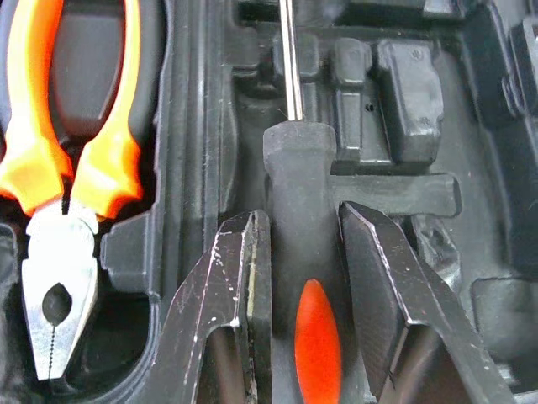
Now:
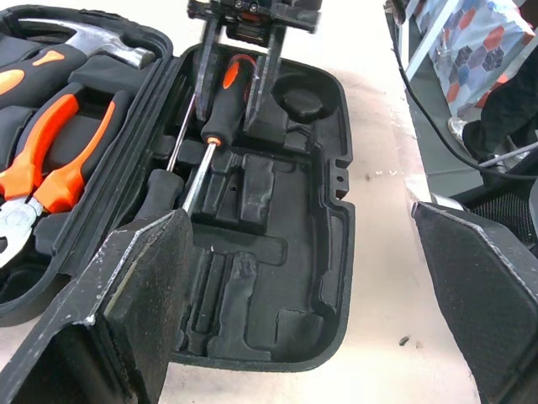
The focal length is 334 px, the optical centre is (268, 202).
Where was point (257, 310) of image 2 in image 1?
hidden
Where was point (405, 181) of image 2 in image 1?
out of view
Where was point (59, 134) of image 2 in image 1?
[54, 61]
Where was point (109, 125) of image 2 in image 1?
[143, 30]
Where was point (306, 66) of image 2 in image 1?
out of view
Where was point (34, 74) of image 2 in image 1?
out of view
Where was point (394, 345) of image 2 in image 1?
out of view
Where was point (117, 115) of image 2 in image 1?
[148, 5]
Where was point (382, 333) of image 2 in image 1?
out of view
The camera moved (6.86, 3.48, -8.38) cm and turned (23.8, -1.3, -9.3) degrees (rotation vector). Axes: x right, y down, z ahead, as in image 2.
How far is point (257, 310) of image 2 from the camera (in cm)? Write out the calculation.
Match in image 1: hidden, so can't triangulate
Depth by eye ≈ 18.4 cm
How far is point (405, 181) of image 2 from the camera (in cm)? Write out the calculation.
Match in image 1: out of view, so can't triangulate
Depth by eye ≈ 27.4 cm
